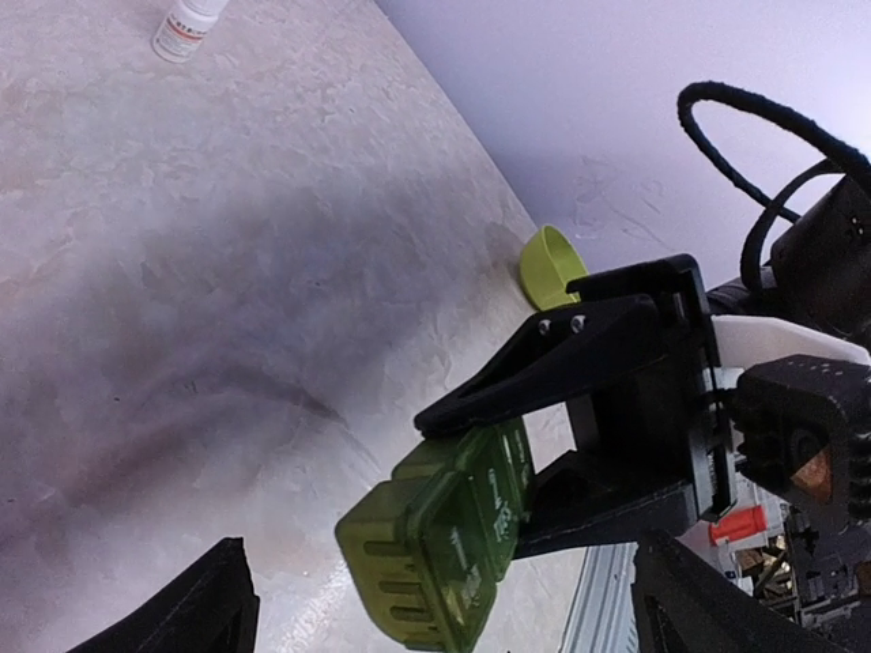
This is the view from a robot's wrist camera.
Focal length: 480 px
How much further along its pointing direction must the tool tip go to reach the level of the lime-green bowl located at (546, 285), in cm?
39.0 cm
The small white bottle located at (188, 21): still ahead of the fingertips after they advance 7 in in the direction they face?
yes
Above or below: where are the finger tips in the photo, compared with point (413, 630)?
above
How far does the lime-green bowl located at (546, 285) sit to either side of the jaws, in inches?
right by 4.4 in
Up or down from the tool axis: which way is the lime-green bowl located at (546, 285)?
down
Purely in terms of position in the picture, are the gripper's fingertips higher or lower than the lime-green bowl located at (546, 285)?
lower
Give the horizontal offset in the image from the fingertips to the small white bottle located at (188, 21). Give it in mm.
left by 156 mm
